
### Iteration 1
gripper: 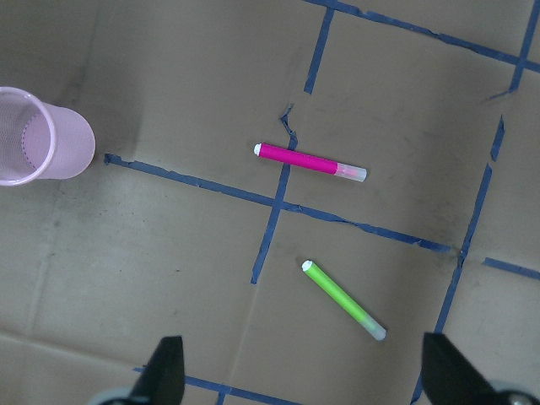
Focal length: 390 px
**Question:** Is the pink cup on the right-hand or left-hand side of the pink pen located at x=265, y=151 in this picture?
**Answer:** left

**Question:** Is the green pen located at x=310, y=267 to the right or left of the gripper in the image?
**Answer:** right

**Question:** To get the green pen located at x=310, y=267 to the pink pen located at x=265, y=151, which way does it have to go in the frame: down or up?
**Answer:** up

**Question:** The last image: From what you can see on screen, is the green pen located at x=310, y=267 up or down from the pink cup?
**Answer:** down


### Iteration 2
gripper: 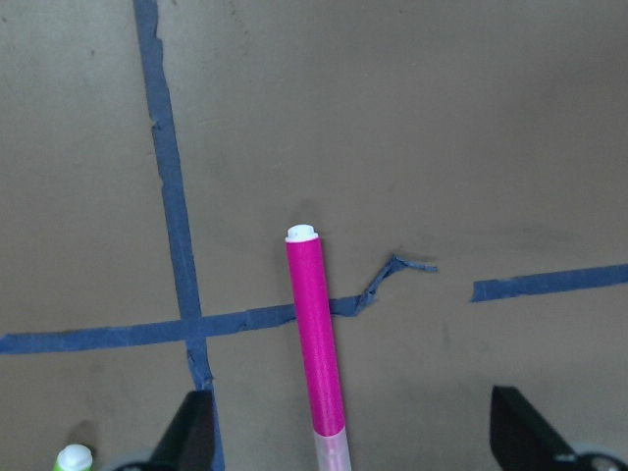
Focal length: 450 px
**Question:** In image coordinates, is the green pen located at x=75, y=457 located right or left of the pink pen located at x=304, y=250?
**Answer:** left

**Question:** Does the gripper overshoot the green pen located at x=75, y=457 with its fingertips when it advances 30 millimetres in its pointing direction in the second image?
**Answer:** No.

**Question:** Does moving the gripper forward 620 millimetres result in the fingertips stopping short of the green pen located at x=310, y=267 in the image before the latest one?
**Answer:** No.

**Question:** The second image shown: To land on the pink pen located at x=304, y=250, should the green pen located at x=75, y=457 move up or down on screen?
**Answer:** up

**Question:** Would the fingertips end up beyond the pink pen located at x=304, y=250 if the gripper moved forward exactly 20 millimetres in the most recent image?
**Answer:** No.

